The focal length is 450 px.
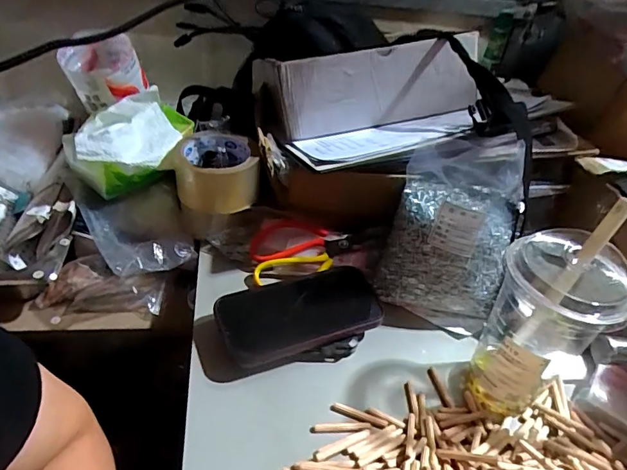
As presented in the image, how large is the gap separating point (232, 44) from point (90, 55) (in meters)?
0.180

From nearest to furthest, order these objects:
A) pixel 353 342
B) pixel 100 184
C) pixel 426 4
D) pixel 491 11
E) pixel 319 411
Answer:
pixel 319 411 → pixel 353 342 → pixel 100 184 → pixel 426 4 → pixel 491 11

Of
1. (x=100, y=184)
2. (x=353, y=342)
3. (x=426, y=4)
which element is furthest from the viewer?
(x=426, y=4)

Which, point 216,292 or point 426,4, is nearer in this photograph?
point 216,292

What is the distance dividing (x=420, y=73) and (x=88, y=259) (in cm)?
45.0

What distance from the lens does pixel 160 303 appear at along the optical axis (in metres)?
0.550

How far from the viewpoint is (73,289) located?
1.739 feet

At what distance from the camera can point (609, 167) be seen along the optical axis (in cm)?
47.0

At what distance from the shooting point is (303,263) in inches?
20.12

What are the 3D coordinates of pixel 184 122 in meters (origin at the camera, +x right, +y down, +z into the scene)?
(-0.158, -0.137, 0.552)

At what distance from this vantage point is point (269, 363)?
16.28 inches

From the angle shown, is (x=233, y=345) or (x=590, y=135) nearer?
(x=233, y=345)

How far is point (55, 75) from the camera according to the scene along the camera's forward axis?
2.057 feet

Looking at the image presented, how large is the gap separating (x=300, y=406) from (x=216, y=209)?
0.765 feet

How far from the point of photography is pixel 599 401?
0.418m

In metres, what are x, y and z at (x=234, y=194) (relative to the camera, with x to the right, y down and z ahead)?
(-0.087, -0.045, 0.499)

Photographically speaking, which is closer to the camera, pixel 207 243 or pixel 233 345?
pixel 233 345

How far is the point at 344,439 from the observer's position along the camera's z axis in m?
0.381

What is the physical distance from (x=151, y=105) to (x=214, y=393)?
34.5cm

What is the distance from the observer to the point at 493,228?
436 millimetres

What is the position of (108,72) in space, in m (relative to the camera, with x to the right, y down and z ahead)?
(-0.240, -0.190, 0.527)

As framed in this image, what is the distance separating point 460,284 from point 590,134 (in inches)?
10.96

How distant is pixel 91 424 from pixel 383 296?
11.78 inches
